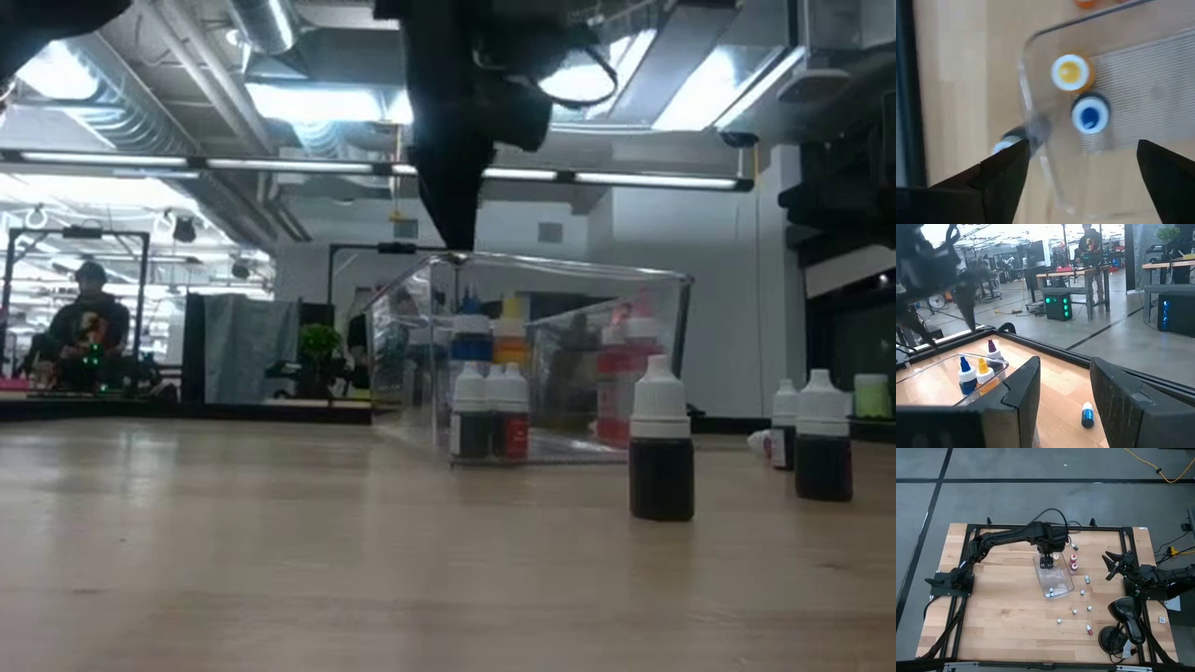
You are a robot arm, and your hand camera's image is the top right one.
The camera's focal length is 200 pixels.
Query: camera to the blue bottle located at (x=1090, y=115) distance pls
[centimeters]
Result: 15.4 centimeters
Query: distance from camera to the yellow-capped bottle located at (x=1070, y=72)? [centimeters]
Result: 14.9 centimeters
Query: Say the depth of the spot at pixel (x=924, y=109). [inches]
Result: 12.0 inches
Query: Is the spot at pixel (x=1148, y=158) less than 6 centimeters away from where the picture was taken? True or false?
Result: False
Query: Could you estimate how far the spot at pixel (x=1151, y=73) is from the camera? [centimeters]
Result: 22.2 centimeters
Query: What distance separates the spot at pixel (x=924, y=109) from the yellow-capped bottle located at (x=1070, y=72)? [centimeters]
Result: 24.7 centimeters
